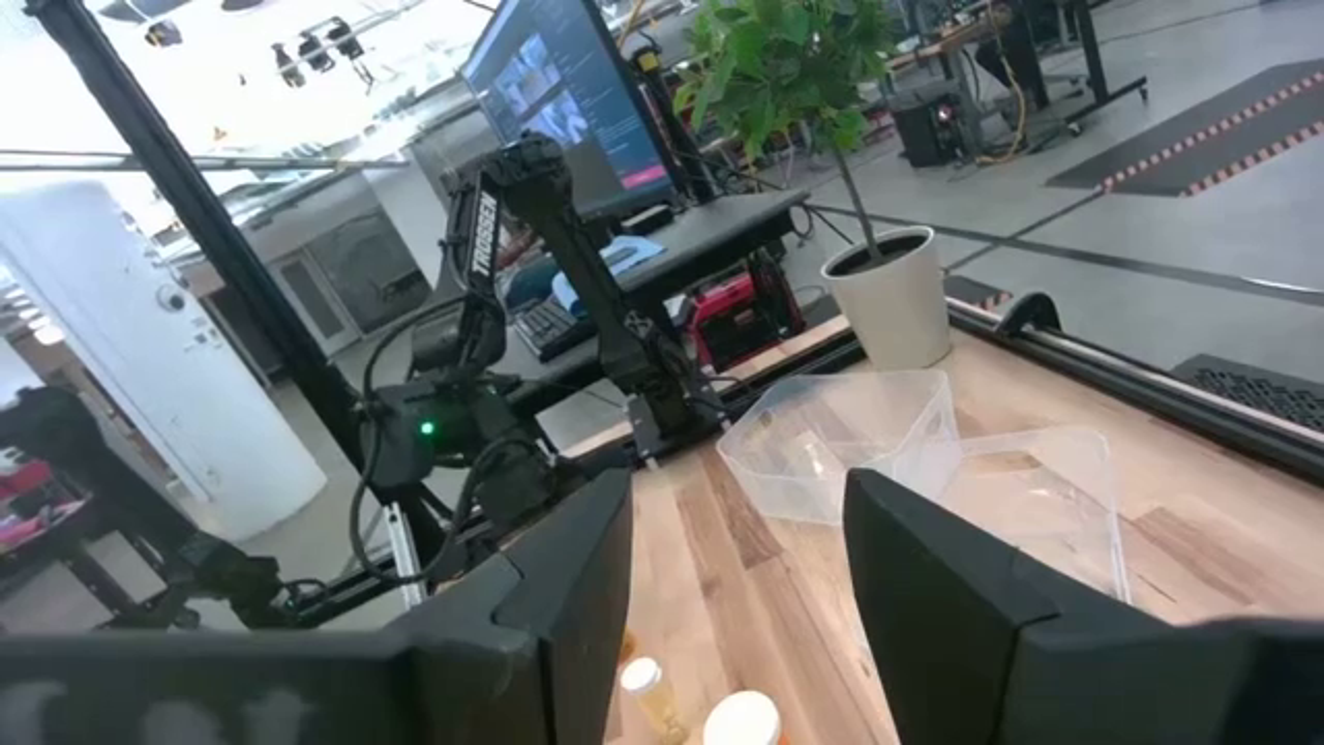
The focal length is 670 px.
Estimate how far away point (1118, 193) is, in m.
2.919
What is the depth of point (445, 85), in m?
4.215
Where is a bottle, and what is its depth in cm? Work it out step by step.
Position in the image: (751, 710)
Opposite edges: (708, 718), (778, 718)
Apparent size = 778 - 708 = 70 px
Physical size ≈ 4.2 cm
Distance = focal length · physical size / apparent size = 670 · 4.2 / 70 = 40.2 cm
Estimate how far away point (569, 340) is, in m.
1.358
